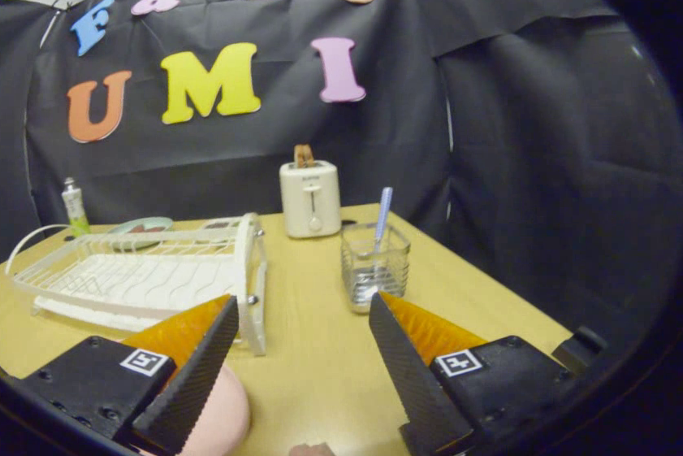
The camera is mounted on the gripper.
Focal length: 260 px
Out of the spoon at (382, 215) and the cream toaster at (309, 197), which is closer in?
The spoon

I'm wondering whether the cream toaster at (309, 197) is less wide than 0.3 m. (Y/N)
Y

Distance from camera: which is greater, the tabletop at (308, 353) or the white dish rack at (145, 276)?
The white dish rack

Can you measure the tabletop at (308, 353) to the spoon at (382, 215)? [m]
0.207 m

